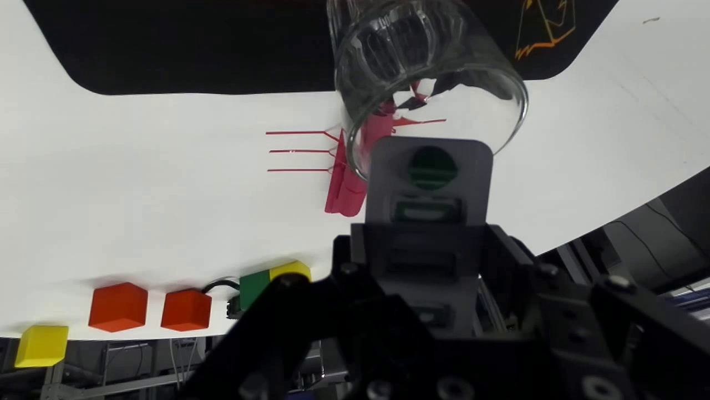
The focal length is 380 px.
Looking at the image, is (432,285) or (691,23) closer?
(432,285)

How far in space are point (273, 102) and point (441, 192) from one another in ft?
0.599

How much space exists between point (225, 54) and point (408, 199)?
0.168 meters

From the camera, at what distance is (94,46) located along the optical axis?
227 millimetres

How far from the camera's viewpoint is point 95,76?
0.798ft

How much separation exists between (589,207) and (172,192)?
24.40 inches

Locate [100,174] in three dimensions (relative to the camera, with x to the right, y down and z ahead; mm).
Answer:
(-213, -21, 325)

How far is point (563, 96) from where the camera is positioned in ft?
1.178

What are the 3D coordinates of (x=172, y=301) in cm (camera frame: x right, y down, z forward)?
(-27.0, 15.6, 57.9)

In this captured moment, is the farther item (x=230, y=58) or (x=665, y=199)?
(x=665, y=199)

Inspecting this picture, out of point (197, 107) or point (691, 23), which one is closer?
point (197, 107)

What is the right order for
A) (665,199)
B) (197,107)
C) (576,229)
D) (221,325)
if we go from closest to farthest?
(197,107) < (576,229) < (221,325) < (665,199)

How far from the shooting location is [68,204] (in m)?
0.351

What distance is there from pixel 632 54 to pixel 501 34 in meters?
0.143

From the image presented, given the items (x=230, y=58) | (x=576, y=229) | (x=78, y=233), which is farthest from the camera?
(x=576, y=229)

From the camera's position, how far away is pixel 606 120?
0.408 metres

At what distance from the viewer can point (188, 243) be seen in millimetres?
458

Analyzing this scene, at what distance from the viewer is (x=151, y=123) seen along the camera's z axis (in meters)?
0.288

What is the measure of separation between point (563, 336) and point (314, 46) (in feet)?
0.744

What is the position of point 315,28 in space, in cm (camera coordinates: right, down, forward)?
(-2.1, -10.9, 24.3)

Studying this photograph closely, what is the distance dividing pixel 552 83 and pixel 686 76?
0.151m

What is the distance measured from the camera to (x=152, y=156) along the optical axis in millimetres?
318

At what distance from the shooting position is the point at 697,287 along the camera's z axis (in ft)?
6.371
